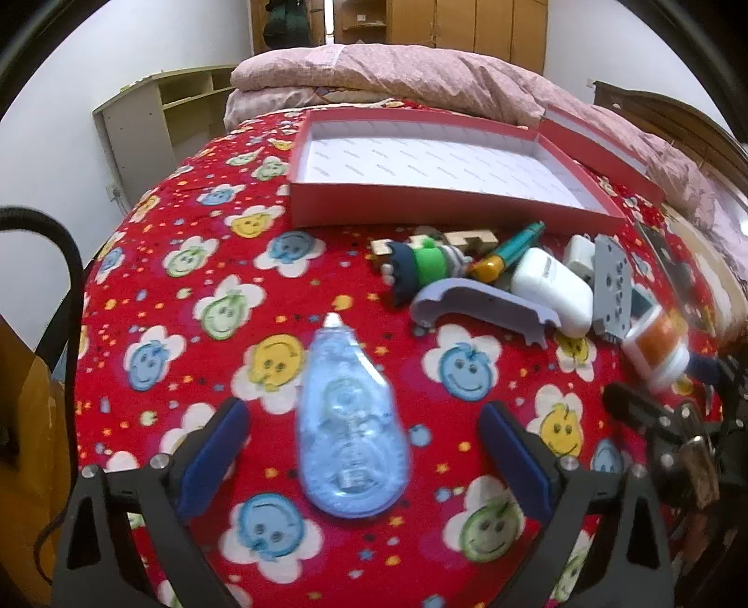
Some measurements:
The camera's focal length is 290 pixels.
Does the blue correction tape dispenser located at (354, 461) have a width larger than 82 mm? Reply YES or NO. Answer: NO
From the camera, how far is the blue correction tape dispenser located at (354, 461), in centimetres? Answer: 9.5 cm
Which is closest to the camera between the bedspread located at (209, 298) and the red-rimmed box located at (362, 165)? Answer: the bedspread
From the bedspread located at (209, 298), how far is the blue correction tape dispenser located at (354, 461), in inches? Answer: 4.6 in
